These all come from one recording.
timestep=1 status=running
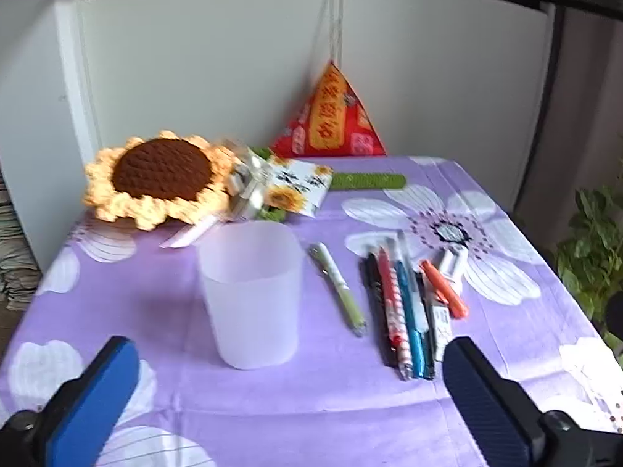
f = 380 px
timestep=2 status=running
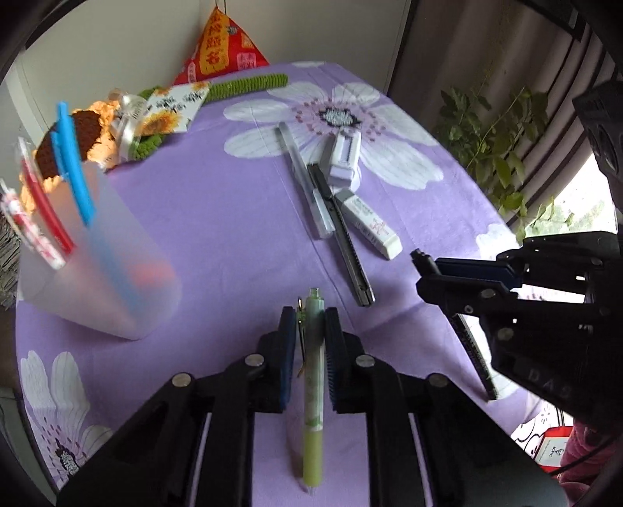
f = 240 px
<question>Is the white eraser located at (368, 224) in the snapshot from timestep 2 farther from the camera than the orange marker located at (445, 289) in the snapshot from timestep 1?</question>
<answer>No</answer>
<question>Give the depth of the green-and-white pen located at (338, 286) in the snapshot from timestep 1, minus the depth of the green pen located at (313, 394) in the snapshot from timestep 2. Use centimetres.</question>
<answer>24.9 cm</answer>
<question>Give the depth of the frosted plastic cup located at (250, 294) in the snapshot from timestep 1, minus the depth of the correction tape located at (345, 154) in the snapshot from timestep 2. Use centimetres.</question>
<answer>3.7 cm</answer>
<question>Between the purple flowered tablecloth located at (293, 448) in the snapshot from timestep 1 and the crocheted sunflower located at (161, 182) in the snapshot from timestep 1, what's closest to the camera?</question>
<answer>The purple flowered tablecloth</answer>
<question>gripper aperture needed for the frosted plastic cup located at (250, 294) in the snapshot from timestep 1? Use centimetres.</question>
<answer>~6.7 cm</answer>
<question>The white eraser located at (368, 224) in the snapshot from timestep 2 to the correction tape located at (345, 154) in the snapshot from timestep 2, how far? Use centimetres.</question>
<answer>~7.5 cm</answer>
